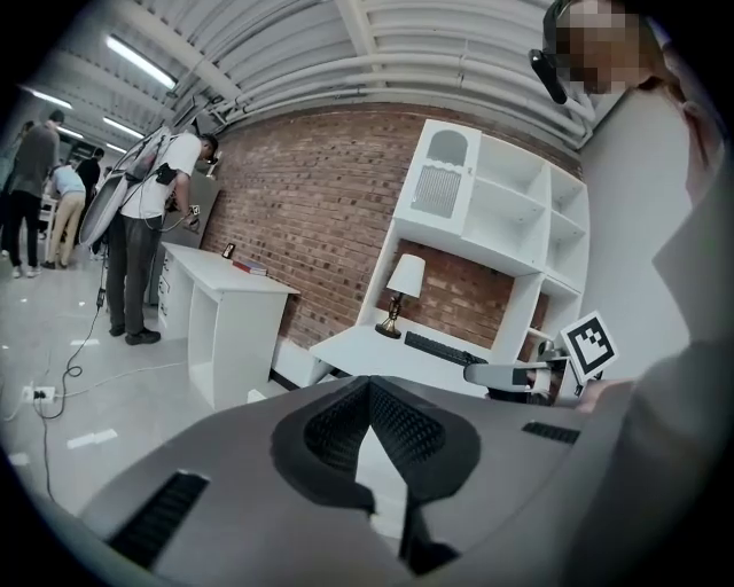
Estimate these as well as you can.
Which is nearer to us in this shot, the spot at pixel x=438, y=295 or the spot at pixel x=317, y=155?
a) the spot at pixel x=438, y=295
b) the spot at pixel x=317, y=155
a) the spot at pixel x=438, y=295
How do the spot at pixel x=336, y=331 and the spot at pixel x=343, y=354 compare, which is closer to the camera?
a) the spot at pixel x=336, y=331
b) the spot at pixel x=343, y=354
b) the spot at pixel x=343, y=354
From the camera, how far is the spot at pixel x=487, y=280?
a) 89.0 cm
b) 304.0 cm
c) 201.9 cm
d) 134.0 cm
a) 89.0 cm
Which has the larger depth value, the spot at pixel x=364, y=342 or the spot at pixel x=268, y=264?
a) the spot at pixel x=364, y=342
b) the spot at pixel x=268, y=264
b) the spot at pixel x=268, y=264
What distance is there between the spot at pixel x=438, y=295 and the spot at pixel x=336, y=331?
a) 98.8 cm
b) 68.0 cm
b) 68.0 cm
